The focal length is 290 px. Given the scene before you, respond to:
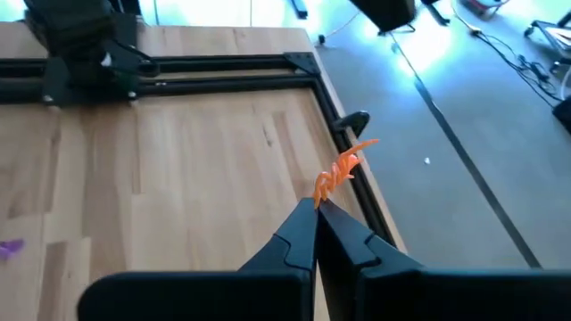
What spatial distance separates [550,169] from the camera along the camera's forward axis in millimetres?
1877

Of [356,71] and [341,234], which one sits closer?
[341,234]

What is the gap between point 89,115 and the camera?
0.432 m

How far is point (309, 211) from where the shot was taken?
0.091 m

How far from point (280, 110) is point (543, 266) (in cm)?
176.8

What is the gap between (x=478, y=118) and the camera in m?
2.004

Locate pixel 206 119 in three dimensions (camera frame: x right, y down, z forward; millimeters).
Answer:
(-138, -66, 472)

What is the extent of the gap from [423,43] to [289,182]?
2412 mm

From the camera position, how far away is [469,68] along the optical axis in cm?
230.7

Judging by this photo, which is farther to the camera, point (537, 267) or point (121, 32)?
point (537, 267)

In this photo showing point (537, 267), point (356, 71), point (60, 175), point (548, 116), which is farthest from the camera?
point (548, 116)

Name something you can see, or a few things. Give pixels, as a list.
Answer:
- orange spiky trinket (344, 167)

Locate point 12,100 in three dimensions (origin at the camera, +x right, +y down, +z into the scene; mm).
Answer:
(-400, -87, 412)

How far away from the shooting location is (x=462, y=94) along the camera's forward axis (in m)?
2.113

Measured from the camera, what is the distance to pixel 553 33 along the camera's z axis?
2.540 meters

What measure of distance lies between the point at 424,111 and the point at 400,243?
68.17 inches

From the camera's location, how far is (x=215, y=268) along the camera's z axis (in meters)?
0.358

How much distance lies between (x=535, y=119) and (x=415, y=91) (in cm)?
97.2
